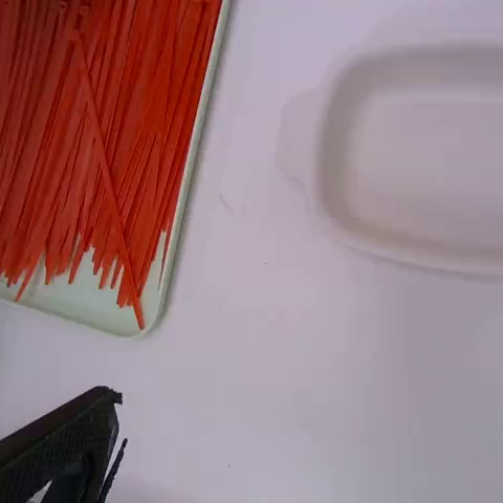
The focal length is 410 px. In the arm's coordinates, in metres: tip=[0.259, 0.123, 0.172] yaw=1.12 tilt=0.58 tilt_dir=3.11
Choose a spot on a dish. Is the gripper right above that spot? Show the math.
Dish: pixel (478, 157)
Where the gripper would land: (390, 326)
Offset right in the image ≈ 0.063 m
Offset up in the image ≈ 0.116 m
Image right, in the arm's axes = (cos(yaw), sin(yaw)) = (cos(1.12), sin(1.12)) = (0.436, 0.900)
Image up, in the arm's axes = (-sin(yaw), cos(yaw)) = (-0.900, 0.436)
Move = offset right × image right + offset up × image up = 0.063 × (0.436, 0.900) + 0.116 × (-0.900, 0.436) = (-0.077, 0.107) m
Goal = tip + move = (0.259, 0.123) + (-0.077, 0.107) = (0.182, 0.230) m
Length of the move = √((-0.077)² + 0.107²) = 0.132 m
Lined up (within 0.02 m)? 0.132 ≥ 0.02, so no
